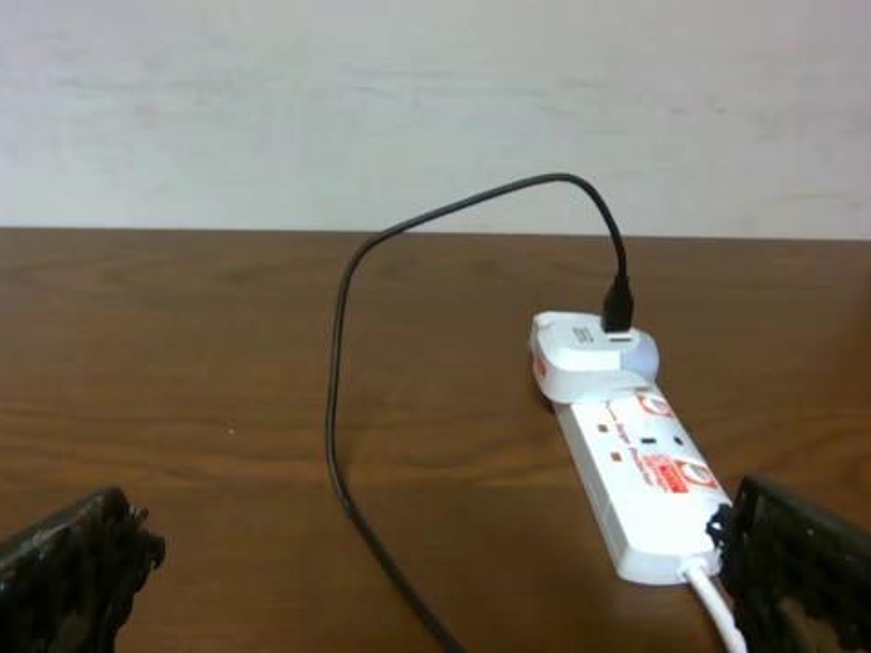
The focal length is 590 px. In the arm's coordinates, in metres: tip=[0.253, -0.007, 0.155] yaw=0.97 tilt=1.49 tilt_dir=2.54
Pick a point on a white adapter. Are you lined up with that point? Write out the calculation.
White adapter: at (655, 492)
Spot straight below the gripper: below the image
Gap right in the image ≈ 0.115 m
Gap up in the image ≈ 0.145 m
Image right, in the arm's axes = (cos(yaw), sin(yaw)) = (cos(0.97), sin(0.97)) = (0.565, 0.825)
Image up, in the arm's axes = (-sin(yaw), cos(yaw)) = (-0.825, 0.565)
Move = gap right × image right + gap up × image up = 0.115 × (0.565, 0.825) + 0.145 × (-0.825, 0.565) = (-0.055, 0.177) m
Target = tip + move = (0.253, -0.007) + (-0.055, 0.177) = (0.198, 0.170) m
Distance to move = √((-0.055)² + 0.177²) = 0.185 m
Lined up (within 0.02 m)? 0.185 ≥ 0.02, so no
